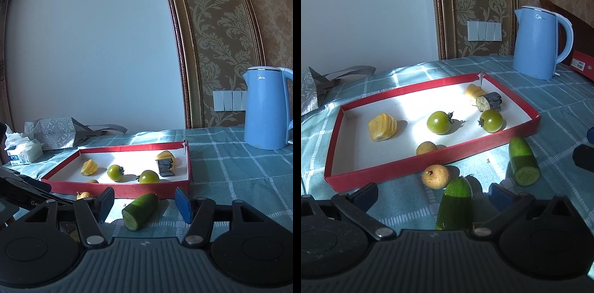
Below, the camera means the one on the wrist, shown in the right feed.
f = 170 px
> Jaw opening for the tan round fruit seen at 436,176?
32 mm
